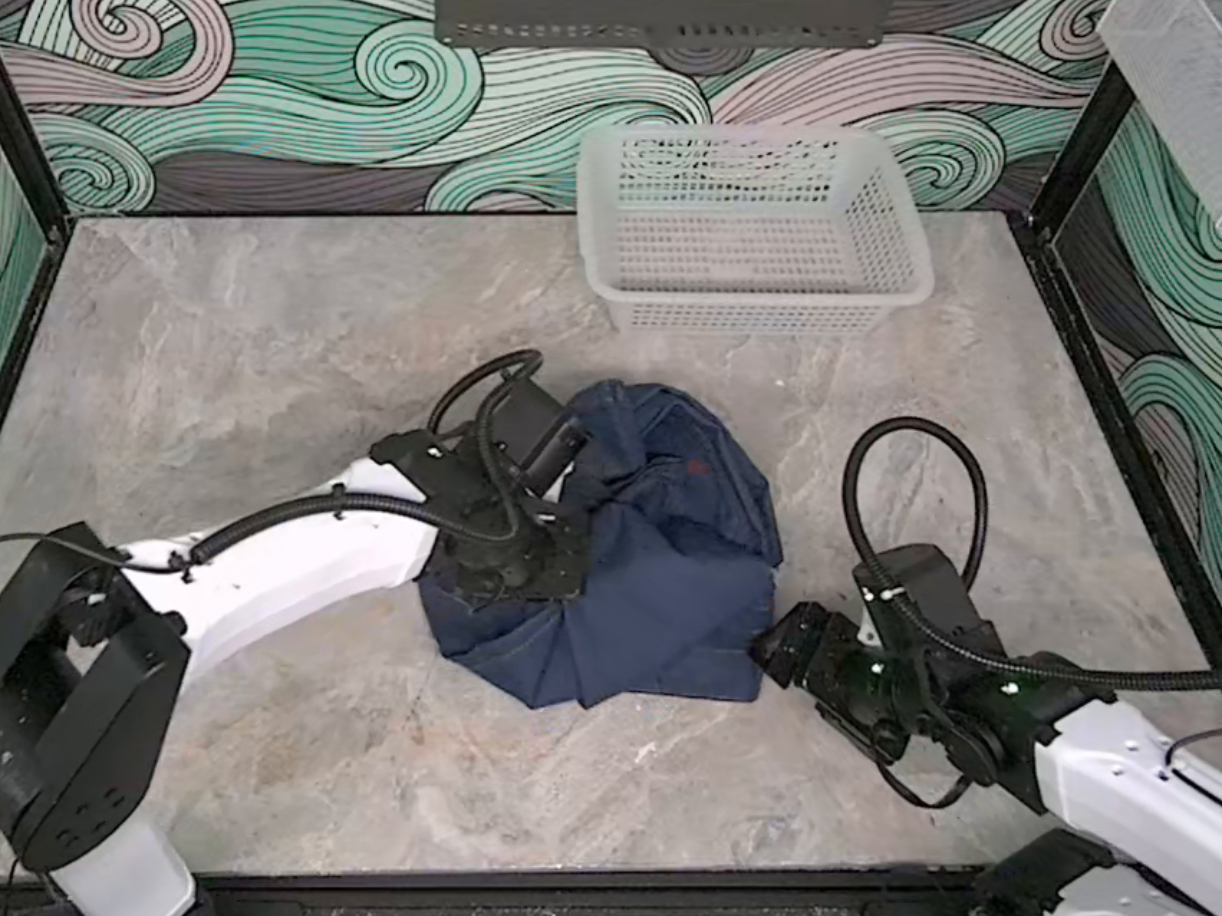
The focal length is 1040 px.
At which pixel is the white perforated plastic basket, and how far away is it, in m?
(687, 227), 1.239 m
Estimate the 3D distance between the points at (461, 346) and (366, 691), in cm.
38.1
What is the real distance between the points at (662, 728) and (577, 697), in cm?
8.0
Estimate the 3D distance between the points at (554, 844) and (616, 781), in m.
0.069
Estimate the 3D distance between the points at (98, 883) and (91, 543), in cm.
21.2
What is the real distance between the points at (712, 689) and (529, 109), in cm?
64.8
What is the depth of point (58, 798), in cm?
44.1
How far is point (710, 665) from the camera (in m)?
0.857
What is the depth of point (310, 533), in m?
0.542
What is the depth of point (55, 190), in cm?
125.0
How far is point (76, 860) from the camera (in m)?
0.473
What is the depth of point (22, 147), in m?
1.176
